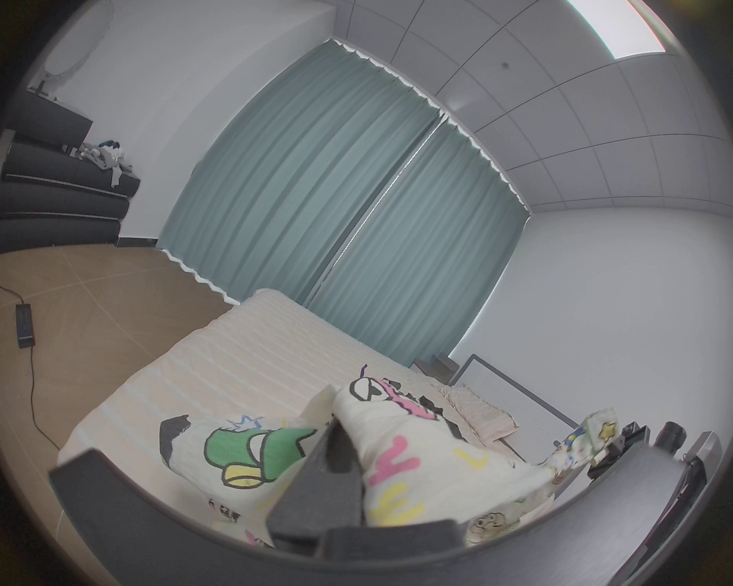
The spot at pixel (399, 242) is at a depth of 1.82 m.
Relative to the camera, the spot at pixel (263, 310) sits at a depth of 0.97 m.
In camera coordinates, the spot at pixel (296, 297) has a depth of 1.72 m.
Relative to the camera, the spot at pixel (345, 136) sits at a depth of 1.51 m.
